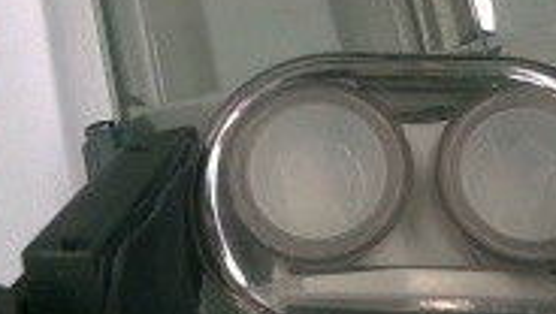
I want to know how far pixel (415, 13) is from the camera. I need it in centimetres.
It's 15.3 centimetres away.
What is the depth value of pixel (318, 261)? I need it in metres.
Around 0.075 metres.
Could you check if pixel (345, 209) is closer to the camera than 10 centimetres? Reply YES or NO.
YES.
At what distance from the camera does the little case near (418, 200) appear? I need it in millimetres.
That's 77 millimetres.
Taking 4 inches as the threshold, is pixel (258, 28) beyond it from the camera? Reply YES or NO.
YES.
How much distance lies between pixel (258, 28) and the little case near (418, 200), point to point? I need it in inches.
Best guess: 3.5 inches.
